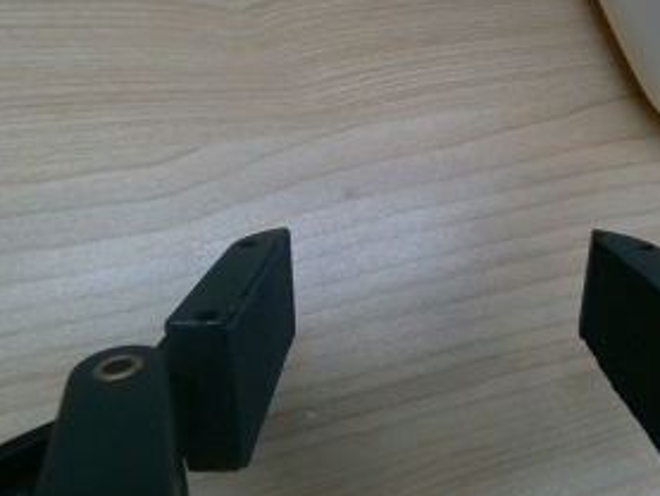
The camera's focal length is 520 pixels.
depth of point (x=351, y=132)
The z-distance from the camera to point (x=351, y=132) is 14.4 centimetres.

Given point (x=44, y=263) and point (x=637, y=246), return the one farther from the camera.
Comparing point (x=44, y=263) with point (x=637, y=246), the object at greater depth is point (x=44, y=263).

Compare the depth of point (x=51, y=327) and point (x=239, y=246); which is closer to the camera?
In the depth comparison of point (x=51, y=327) and point (x=239, y=246), the closer one is point (x=239, y=246).

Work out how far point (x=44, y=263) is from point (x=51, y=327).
The real-world distance between point (x=44, y=263) and point (x=51, y=327) is approximately 1.6 centimetres.

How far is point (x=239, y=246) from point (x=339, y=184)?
The vector from point (x=239, y=246) to point (x=339, y=184) has a length of 5.2 centimetres.

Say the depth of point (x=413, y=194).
As far as I can tell, point (x=413, y=194) is 13.7 centimetres from the camera.

